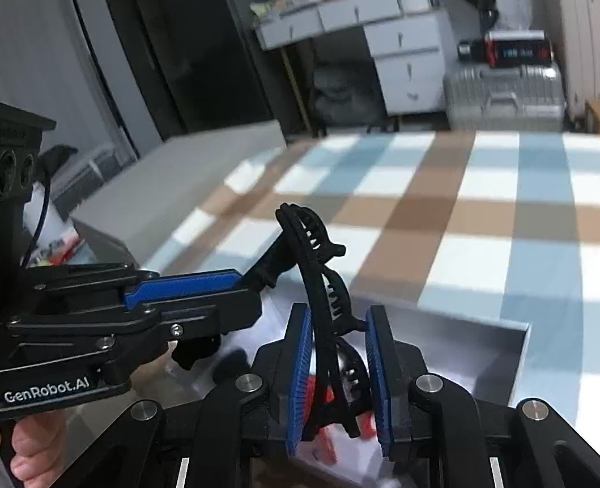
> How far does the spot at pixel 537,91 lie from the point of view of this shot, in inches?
37.2 in
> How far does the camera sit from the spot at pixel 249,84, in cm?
187.5 cm
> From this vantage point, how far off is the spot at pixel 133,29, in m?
2.096 m
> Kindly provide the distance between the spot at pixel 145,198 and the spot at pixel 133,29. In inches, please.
95.9 in
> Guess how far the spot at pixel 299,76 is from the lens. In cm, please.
196.1 cm
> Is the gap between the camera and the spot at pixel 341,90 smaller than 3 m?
yes
